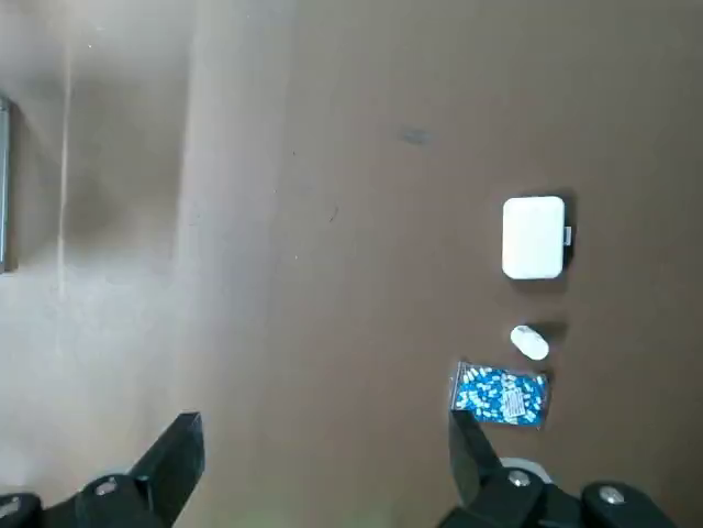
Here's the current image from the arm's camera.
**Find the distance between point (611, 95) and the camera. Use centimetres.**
56.0 cm.

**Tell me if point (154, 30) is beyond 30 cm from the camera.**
Yes.

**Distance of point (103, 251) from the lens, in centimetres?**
59.8 cm.

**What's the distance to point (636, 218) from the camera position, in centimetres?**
58.6 cm.

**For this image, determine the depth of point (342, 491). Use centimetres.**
65.5 cm.

